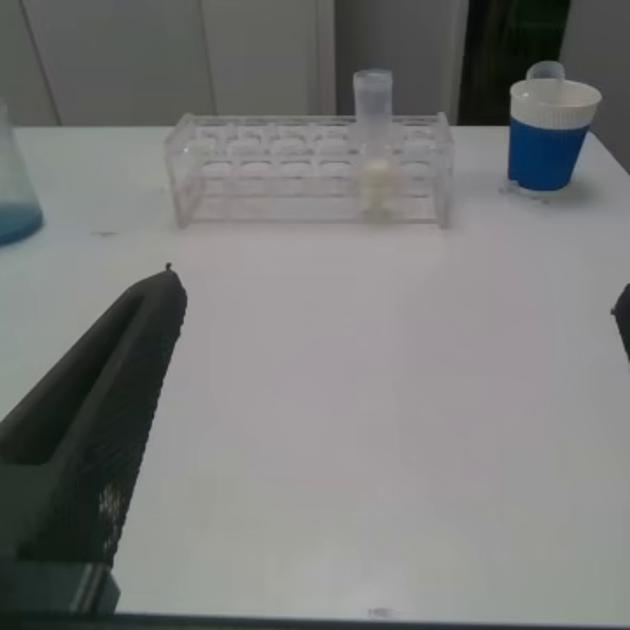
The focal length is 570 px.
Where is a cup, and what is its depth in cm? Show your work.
Location: (553, 107)
Opposite edges: (511, 114), (581, 141)
Apparent size = sqrt((581 - 511)^2 + (141 - 114)^2) = 75 px
Physical size: about 6.6 cm
Depth = focal length * physical size / apparent size = 570 * 6.6 / 75 = 50.2 cm
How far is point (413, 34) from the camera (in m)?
1.178
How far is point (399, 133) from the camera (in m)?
0.505
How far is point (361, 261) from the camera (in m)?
0.453
